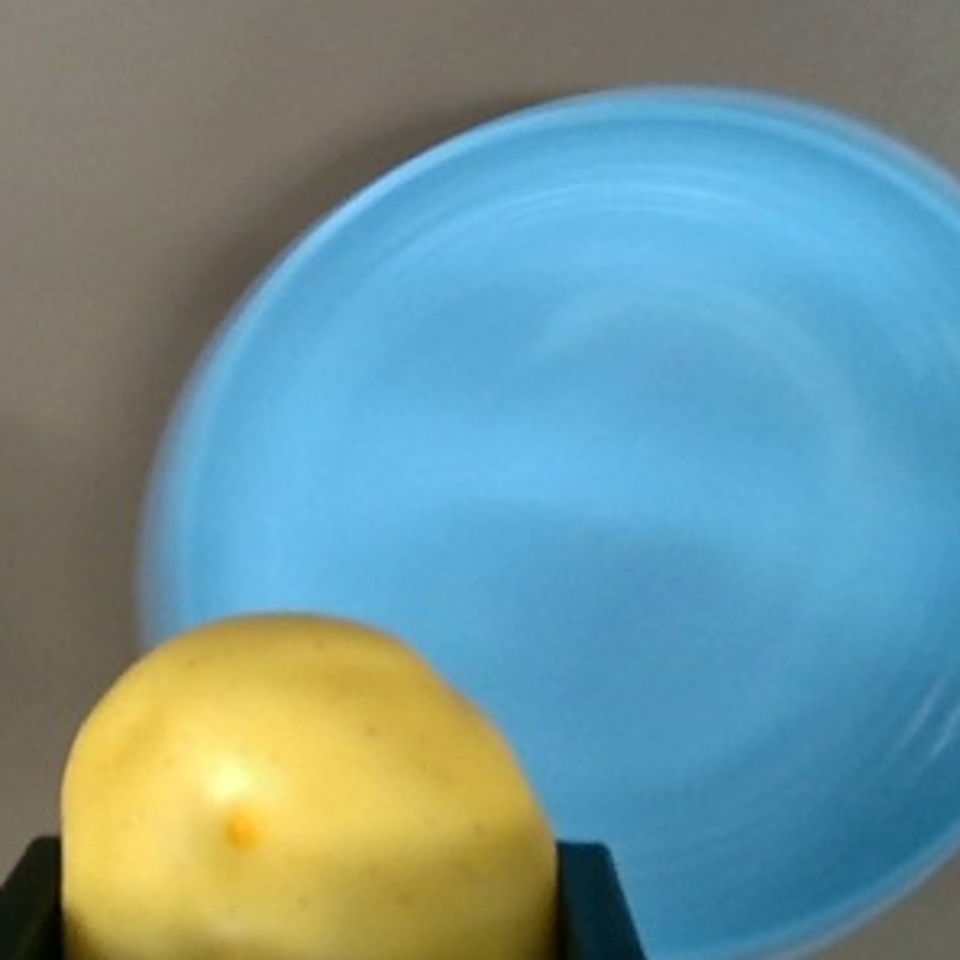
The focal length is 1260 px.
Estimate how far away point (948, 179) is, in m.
0.268
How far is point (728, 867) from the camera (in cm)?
29.5
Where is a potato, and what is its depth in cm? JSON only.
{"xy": [311, 861], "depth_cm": 13.0}
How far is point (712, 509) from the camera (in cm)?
28.1
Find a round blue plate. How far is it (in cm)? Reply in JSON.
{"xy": [664, 402], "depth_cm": 27.4}
